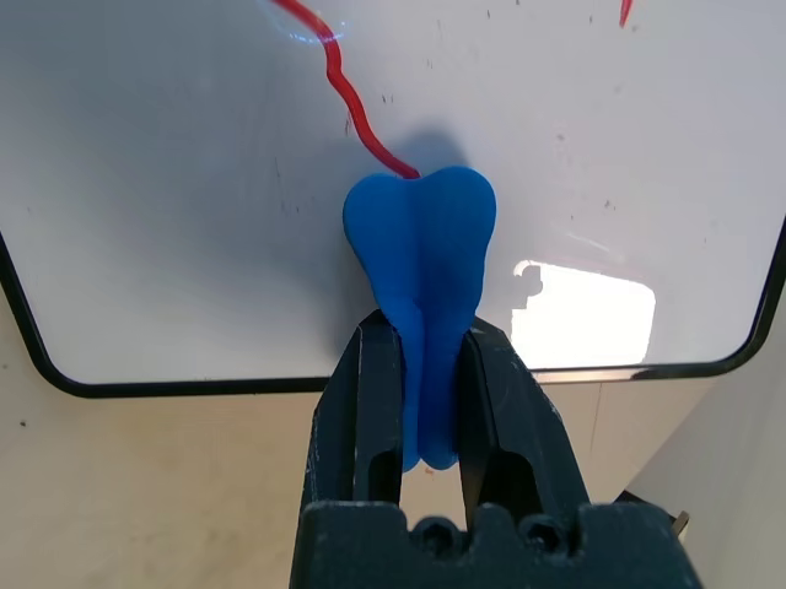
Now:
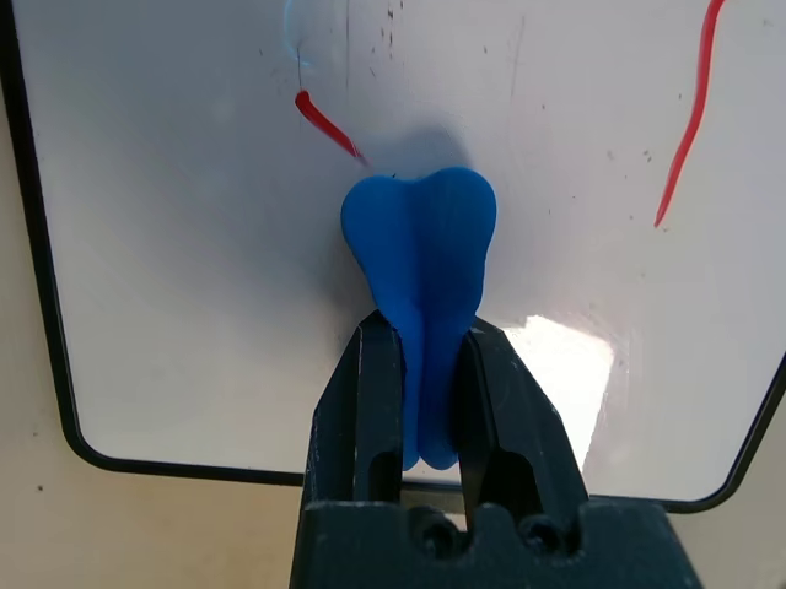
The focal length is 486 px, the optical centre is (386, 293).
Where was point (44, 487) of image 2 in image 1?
[25, 423]
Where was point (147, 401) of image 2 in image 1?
[111, 318]
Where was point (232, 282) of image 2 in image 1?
[170, 169]
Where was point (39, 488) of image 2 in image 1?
[22, 425]
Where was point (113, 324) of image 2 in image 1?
[59, 235]
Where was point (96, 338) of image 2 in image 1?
[45, 253]
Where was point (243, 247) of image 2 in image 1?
[173, 125]
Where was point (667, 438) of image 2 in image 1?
[675, 288]
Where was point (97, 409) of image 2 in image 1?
[63, 333]
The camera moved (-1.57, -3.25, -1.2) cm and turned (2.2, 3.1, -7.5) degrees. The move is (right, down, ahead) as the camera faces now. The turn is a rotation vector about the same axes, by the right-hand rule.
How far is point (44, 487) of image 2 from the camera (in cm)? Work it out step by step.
Match in image 1: (25, 423)
Lens distortion: small
With the camera's turn undone = (25, 423) rotated by (-2.2, -3.1, 7.5) degrees = (-37, 397)
Parallax in y = 397 - 487 = -90 px
Pixels from centre = 397 - 293 = 104 px
Depth = (focal length × move down - pixels from centre × move ahead) / parallax = (486 × (-3.25) - 104 × (-1.2)) / (-90) = (-1579.5 - (-124.8)) / (-90) = -1454.7 / (-90) = 16.2 cm
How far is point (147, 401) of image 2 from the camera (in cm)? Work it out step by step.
Match in image 1: (111, 318)
Lens distortion: small
With the camera's turn undone = (111, 318) rotated by (-2.2, -3.1, 7.5) degrees = (73, 299)
Parallax in y = 299 - 401 = -102 px
Pixels from centre = 299 - 293 = 6 px
Depth = (focal length × move down - pixels from centre × move ahead) / parallax = (486 × (-3.25) - 6 × (-1.2)) / (-102) = (-1579.5 - (-7.2)) / (-102) = -1572.3 / (-102) = 15.4 cm
